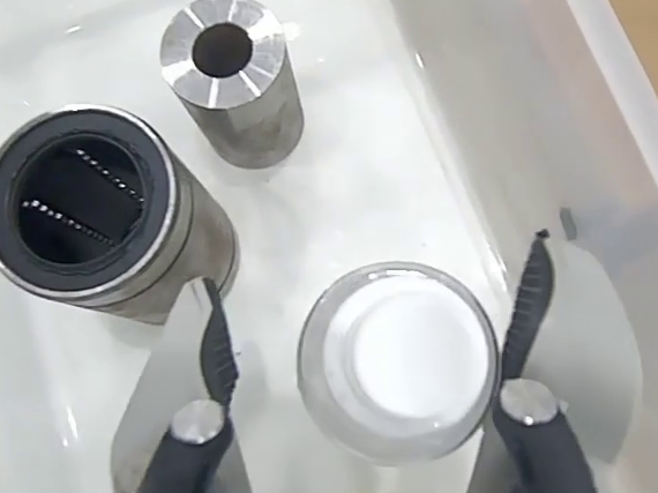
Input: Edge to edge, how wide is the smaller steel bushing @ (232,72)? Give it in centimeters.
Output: about 3.6 cm
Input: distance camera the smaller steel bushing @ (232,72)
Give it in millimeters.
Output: about 168 mm
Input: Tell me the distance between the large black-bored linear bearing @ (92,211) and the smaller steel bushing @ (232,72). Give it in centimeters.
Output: about 6.2 cm
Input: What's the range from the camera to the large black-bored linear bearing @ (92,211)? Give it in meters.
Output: about 0.172 m
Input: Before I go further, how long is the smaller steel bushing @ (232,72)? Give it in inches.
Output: about 2.2 in
